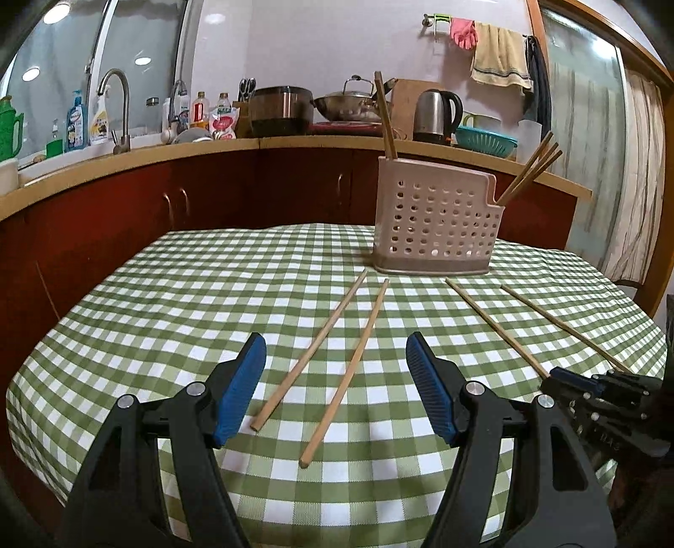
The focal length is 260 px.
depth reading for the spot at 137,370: 6.2 inches.
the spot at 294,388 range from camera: 6.7 inches.
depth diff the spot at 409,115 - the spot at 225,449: 35.7 inches.
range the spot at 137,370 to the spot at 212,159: 26.5 inches.
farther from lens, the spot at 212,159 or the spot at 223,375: The spot at 212,159.
